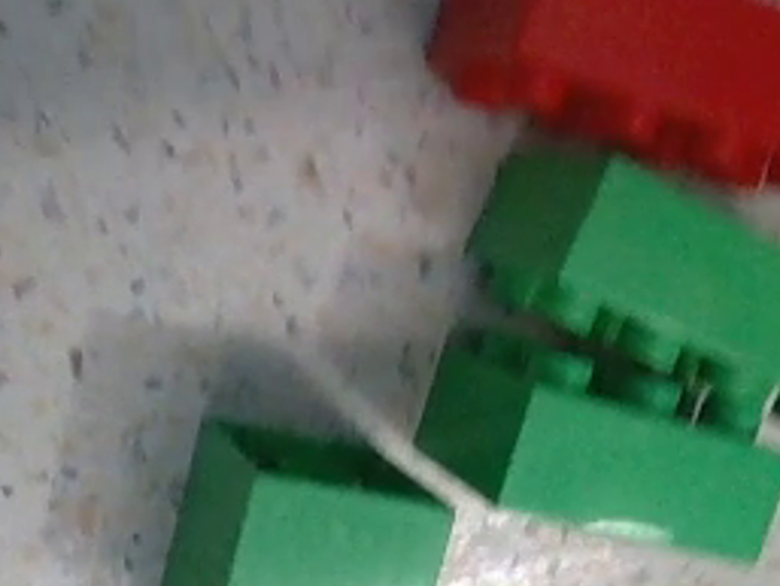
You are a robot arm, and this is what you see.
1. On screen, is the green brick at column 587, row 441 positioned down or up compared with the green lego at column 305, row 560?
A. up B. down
A
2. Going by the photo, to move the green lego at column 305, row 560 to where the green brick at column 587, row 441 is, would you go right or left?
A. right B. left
A
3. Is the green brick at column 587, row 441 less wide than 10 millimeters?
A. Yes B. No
B
